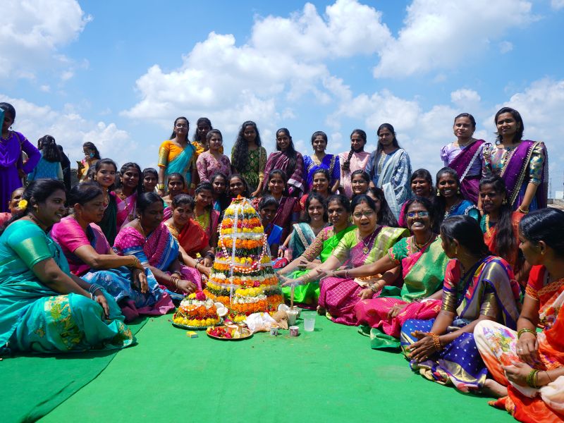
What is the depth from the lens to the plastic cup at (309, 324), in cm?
504.1
